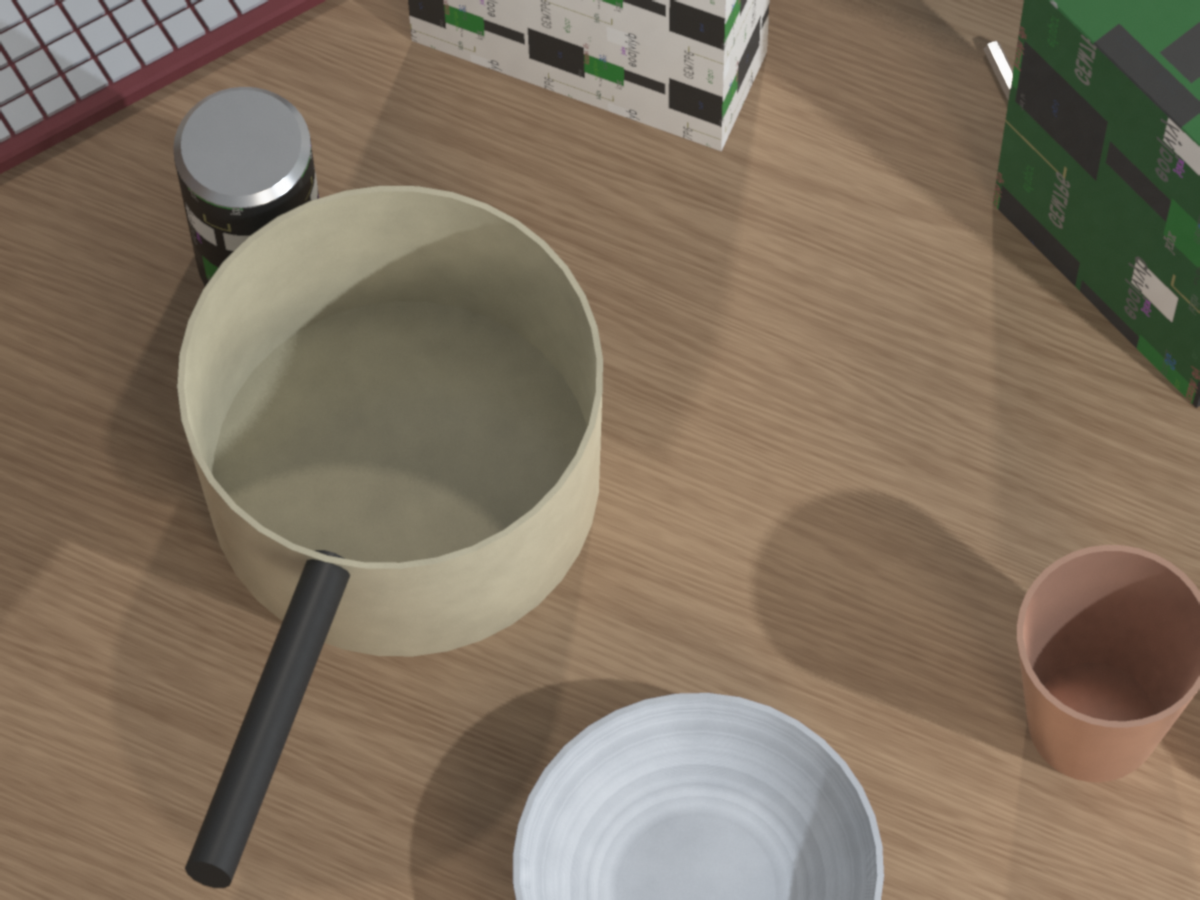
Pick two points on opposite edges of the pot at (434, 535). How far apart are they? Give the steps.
True size ≈ 17.8 cm
Endpoints: (218, 538), (587, 533)
Apparent size = √((587 − 218)² + (538 − 533)²) = 369 px
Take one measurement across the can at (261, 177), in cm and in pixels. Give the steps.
True size ≈ 6.5 cm
Endpoints: (182, 194), (314, 166)
Apparent size = √((314 − 182)² + (194 − 166)²) = 135 px
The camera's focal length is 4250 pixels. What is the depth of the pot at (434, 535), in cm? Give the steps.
Depth = focal length × true size ÷ apparent size = 4250 × 17.8 ÷ 369 = 205.0 cm
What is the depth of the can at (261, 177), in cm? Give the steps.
Depth = focal length × true size ÷ apparent size = 4250 × 6.5 ÷ 135 = 204.6 cm
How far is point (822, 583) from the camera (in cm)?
207.3
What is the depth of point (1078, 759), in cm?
199.3
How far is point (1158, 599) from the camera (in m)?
1.982
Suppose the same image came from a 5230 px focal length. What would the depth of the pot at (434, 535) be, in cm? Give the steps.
Depth = focal length × true size ÷ apparent size = 5230 × 17.8 ÷ 369 = 252.3 cm
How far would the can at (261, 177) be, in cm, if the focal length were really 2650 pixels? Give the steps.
Depth = focal length × true size ÷ apparent size = 2650 × 6.5 ÷ 135 = 127.6 cm
